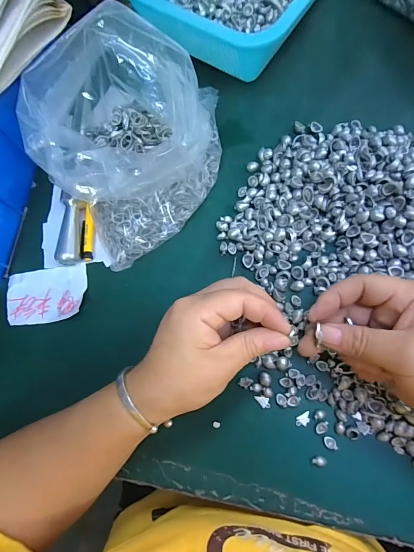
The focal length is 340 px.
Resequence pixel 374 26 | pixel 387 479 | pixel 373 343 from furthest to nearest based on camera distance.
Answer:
1. pixel 374 26
2. pixel 387 479
3. pixel 373 343

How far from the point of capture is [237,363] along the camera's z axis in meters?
0.220

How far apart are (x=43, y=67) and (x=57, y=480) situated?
1.021 feet

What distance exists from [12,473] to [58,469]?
0.100ft

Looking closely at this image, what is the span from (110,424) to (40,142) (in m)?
0.228

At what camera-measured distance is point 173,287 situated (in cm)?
30.7

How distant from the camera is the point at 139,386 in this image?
0.722ft

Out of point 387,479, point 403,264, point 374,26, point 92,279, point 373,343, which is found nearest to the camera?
point 373,343

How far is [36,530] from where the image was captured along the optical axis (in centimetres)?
22.0

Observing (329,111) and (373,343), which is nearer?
(373,343)

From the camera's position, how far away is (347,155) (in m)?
0.313

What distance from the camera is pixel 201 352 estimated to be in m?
0.213

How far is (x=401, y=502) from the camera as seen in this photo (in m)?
0.249

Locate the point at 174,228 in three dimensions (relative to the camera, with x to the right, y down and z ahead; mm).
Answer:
(-30, -44, 318)

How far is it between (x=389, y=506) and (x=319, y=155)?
0.296 m

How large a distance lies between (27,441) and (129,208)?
0.204m

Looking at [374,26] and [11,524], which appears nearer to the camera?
[11,524]

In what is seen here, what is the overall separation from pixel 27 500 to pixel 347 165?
1.175 ft

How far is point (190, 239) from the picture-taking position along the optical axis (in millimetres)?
318

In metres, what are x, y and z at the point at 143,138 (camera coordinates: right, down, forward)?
(-0.058, -0.126, 0.317)

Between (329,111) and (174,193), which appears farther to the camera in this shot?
(329,111)

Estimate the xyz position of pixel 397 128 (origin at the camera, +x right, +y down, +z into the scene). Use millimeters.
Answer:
(180, -139, 328)

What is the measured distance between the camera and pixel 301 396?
272mm
